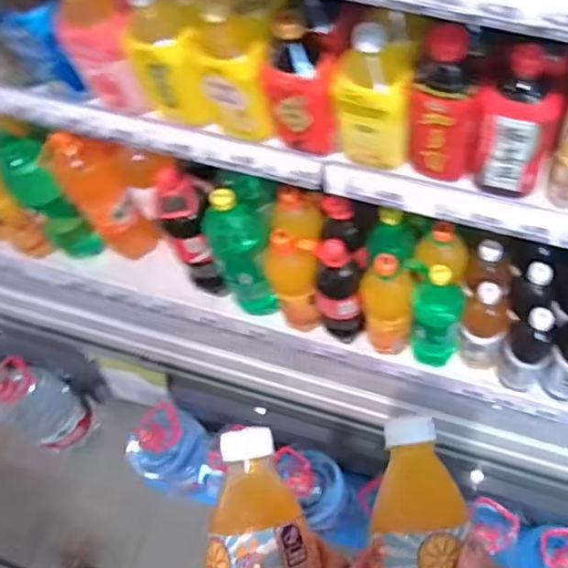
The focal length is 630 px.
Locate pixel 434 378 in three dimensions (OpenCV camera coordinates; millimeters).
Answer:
(293, 187, 1163)

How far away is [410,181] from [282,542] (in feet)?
2.15

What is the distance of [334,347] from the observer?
4.086ft

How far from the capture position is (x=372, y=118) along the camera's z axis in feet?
2.74

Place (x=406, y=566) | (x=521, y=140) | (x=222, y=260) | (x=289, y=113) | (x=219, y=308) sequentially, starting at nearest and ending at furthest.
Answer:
(x=406, y=566) → (x=521, y=140) → (x=289, y=113) → (x=222, y=260) → (x=219, y=308)

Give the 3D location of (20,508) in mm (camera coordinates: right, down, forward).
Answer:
(-638, 570, 1628)

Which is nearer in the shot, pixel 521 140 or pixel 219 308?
pixel 521 140

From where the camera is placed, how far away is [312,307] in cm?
119.4

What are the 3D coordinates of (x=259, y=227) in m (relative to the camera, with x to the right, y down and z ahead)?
(-0.032, -0.088, 1.121)

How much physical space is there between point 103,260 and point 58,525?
27.92 inches

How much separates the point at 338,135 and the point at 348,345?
47.1cm

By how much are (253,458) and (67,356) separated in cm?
140.0

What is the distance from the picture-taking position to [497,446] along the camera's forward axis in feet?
3.77

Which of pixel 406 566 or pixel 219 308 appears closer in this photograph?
pixel 406 566

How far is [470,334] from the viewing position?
3.491ft

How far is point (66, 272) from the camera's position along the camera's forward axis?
147.8cm

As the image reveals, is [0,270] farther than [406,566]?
Yes

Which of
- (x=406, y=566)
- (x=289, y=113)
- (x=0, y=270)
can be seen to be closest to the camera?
(x=406, y=566)

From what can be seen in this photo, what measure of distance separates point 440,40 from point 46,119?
0.70 metres

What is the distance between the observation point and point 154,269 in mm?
1418

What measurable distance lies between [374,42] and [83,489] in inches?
53.37

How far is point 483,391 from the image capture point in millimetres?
1143

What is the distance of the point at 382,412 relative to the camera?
1.25 metres
